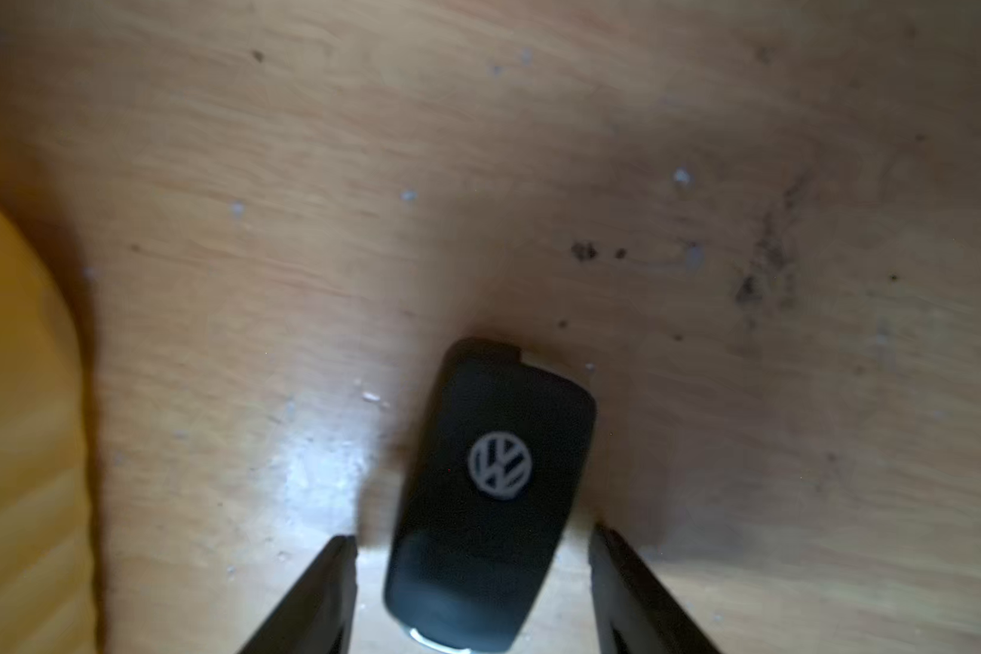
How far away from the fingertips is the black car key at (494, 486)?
approximately 2.9 centimetres
